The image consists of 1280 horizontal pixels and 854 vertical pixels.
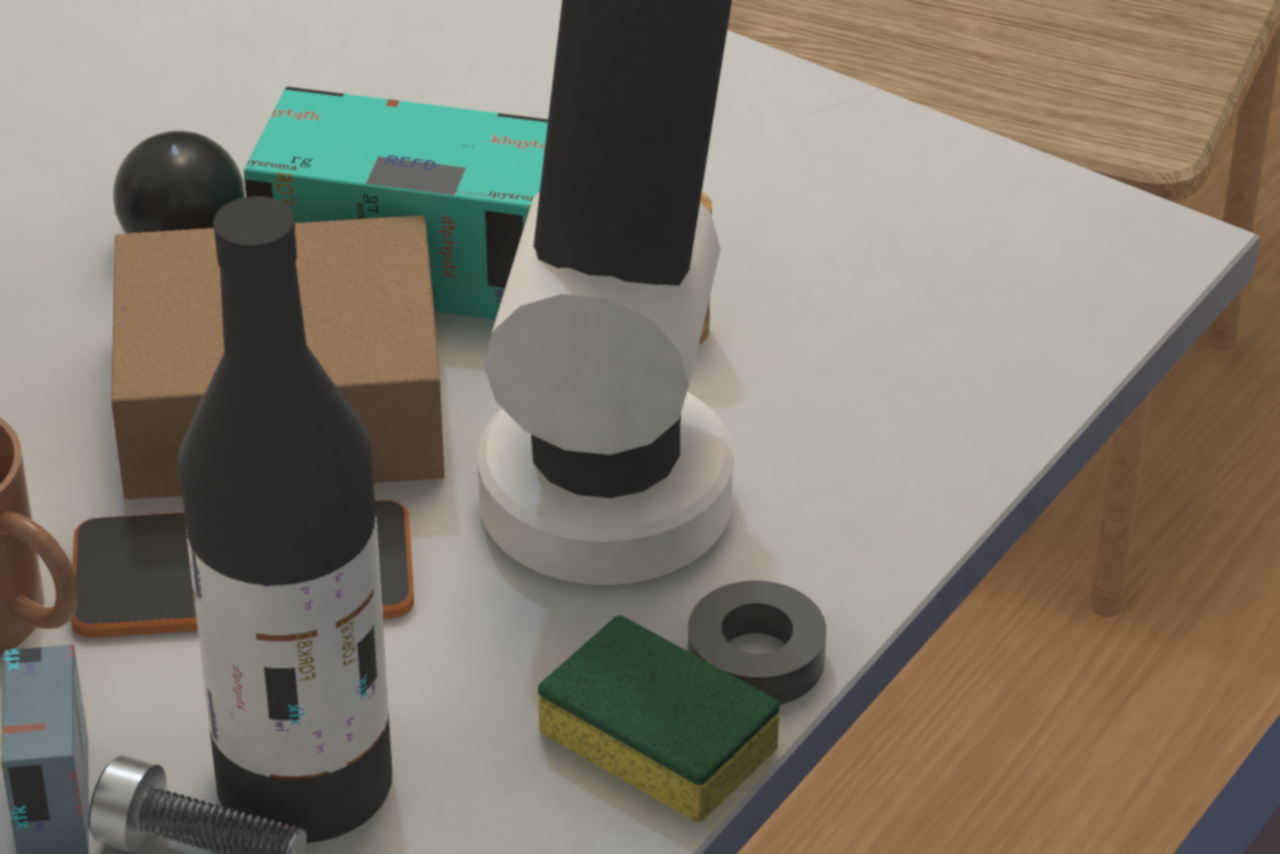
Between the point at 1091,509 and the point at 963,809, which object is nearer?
the point at 963,809

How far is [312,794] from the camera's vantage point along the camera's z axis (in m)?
1.398

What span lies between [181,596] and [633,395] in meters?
0.230

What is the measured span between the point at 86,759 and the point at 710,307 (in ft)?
1.388

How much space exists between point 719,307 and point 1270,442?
4.584 ft

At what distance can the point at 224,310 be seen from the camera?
49.90 inches

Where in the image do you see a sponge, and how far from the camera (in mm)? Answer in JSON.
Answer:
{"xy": [658, 717], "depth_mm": 1432}

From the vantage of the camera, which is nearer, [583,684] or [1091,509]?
[583,684]

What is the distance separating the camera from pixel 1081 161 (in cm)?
253.2

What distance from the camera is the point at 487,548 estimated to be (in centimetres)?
155.5

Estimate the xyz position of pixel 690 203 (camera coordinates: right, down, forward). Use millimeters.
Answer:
(22, -96, 1438)

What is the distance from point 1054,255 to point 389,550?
15.83 inches

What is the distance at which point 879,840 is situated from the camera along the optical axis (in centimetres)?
262.5

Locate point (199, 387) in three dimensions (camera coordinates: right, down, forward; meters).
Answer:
(-0.203, -0.018, 1.546)

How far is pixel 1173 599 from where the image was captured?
2832 mm

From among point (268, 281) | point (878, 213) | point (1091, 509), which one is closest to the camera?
point (268, 281)

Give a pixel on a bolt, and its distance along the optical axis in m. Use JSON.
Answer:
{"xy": [153, 810], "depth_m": 1.396}

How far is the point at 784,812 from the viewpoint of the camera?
264.7 cm

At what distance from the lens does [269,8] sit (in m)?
1.894
